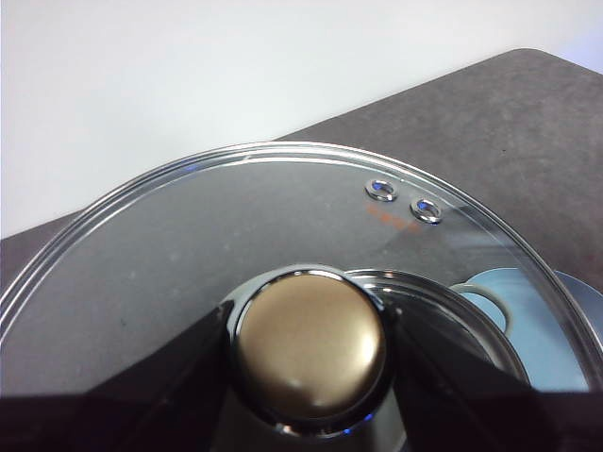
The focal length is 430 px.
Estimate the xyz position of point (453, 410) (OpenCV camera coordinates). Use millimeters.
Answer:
(28, 35, 80)

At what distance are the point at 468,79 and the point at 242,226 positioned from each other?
0.975 m

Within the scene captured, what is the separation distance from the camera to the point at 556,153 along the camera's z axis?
777 mm

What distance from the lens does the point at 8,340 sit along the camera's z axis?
6.52 inches

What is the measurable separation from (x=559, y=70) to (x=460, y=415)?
116.1 cm

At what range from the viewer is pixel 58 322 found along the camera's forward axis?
0.170 m

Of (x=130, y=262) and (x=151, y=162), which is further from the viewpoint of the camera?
(x=151, y=162)

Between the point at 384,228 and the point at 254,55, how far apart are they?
2.082ft

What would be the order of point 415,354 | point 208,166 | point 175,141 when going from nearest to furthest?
point 415,354 → point 208,166 → point 175,141

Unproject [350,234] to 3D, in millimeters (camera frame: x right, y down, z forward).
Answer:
(23, 4, 203)

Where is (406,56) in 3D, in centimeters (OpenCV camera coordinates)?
(22.9, -37.1, 93.6)

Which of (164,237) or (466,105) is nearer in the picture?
(164,237)

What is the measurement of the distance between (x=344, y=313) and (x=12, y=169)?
0.733 meters

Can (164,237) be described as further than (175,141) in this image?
No

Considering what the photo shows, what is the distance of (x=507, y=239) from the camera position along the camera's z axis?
0.198 meters

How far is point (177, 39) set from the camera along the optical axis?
2.201ft

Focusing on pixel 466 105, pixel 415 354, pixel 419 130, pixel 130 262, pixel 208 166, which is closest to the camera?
pixel 415 354

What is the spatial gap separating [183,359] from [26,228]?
2.579ft

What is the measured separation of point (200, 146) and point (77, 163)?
20.6 cm

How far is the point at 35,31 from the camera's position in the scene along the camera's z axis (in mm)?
575

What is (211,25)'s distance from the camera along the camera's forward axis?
683 millimetres

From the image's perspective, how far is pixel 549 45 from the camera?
1.140 m

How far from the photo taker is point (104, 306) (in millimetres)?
176
